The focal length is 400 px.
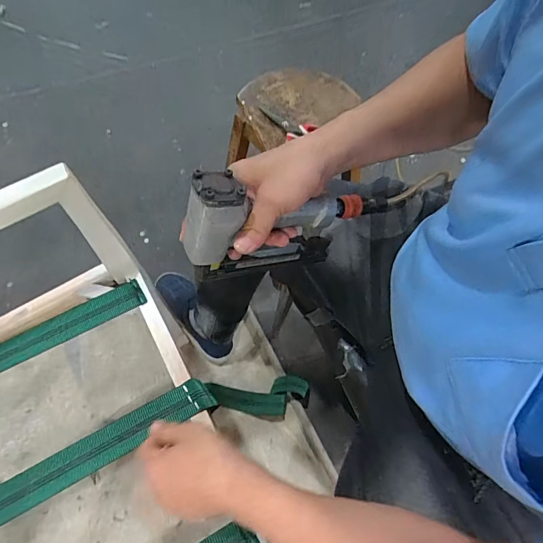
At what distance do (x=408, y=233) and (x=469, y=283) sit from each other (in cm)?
20.0

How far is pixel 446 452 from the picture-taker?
41.1 cm

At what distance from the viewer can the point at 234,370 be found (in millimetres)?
986

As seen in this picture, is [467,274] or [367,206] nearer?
[467,274]

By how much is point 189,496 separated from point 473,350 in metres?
0.29

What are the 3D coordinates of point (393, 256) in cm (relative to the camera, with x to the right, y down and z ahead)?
(15.7, -2.0, 50.7)

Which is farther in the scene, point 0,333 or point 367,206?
point 0,333

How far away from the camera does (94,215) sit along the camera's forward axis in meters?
0.54

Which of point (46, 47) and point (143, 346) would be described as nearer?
point (143, 346)

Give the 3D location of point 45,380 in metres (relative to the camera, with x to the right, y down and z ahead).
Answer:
(-0.543, 0.262, 0.949)

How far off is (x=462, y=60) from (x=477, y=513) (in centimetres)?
44.7

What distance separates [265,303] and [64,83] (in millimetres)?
1103

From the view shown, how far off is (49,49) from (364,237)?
1540mm

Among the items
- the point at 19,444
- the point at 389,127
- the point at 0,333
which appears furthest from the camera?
the point at 19,444

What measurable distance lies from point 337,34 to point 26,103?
1200mm

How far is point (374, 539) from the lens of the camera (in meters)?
0.33

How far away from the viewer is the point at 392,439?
46.7 centimetres

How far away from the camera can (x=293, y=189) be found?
0.37m

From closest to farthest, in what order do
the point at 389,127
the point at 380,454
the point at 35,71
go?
the point at 389,127 < the point at 380,454 < the point at 35,71

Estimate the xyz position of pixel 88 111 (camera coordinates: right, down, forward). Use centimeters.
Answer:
(-63.8, -55.7, 137.9)

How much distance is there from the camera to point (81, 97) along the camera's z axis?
4.556 feet

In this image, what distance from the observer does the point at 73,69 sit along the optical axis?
1444mm

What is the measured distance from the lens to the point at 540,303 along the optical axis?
9.62 inches
